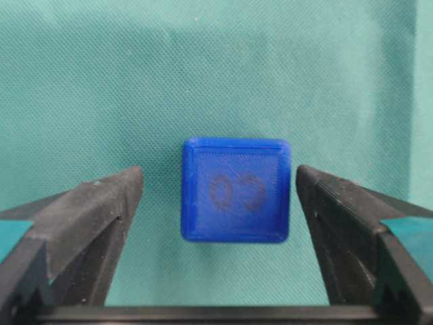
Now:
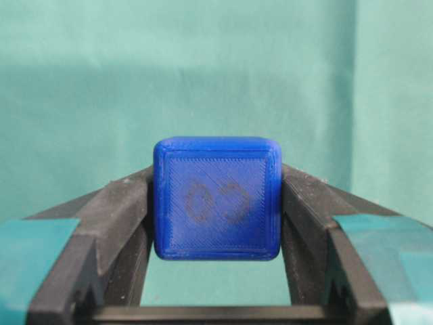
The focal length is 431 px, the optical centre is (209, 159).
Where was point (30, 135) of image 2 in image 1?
out of view
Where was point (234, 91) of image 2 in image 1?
[246, 60]
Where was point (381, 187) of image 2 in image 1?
out of view
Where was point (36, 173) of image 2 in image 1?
out of view
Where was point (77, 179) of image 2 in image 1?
[28, 181]
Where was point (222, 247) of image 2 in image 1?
moved
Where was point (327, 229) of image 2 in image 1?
on the gripper
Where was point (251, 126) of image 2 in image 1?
[269, 109]
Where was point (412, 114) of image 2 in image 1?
out of view
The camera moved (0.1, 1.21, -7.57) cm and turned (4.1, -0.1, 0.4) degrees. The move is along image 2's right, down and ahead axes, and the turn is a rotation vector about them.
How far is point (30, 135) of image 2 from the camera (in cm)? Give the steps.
Same point in image 1: out of view, so can't triangulate
Depth by eye ≈ 26.8 cm
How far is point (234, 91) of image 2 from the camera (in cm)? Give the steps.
Same point in image 1: (246, 60)
Lens distortion: small
Without the rotation = (246, 60) rotated by (-4.1, 0.1, -0.4) degrees = (246, 92)
Shift in x = 246 - 234 = 12 px
Pixels from centre = 246 - 209 = 37 px
Depth = (focal length × move right - pixels from centre × move ahead) / shift = (431 × 0.1 - 37 × (-7.57)) / 12 = (43.1 - (-280.09)) / 12 = 323.19 / 12 = 26.9 cm
